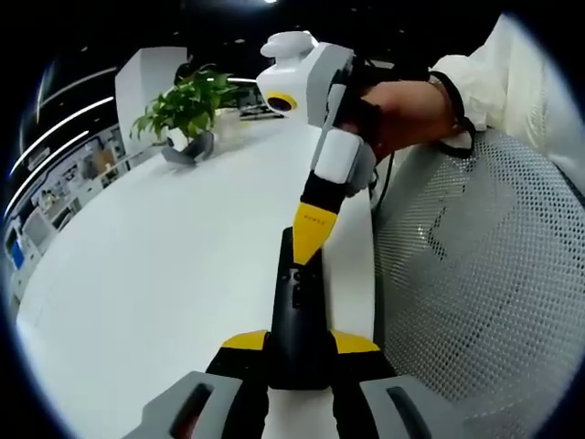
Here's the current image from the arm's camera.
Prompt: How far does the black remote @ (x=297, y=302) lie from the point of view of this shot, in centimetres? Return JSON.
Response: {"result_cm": 11.9}

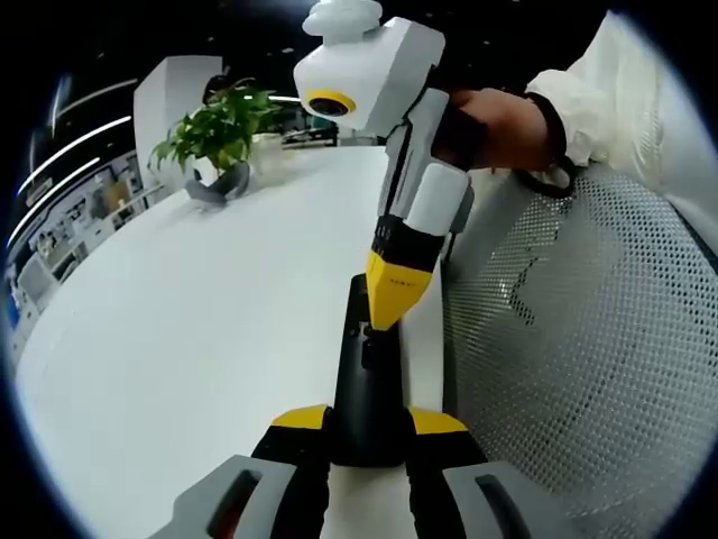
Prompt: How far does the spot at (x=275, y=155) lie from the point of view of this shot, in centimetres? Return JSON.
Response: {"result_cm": 50.8}

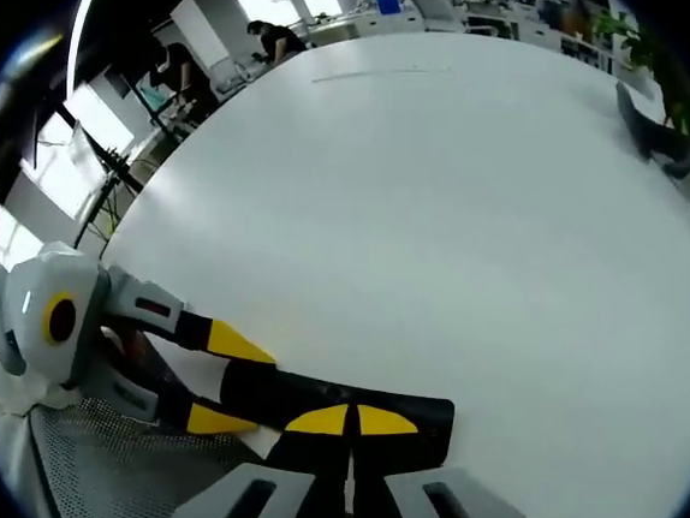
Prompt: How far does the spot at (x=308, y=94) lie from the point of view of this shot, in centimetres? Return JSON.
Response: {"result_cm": 42.8}

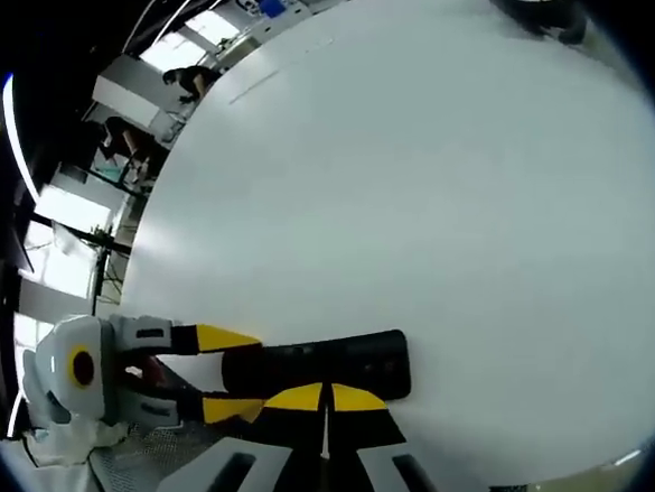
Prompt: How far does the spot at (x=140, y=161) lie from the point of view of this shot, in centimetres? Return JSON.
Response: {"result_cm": 155.0}

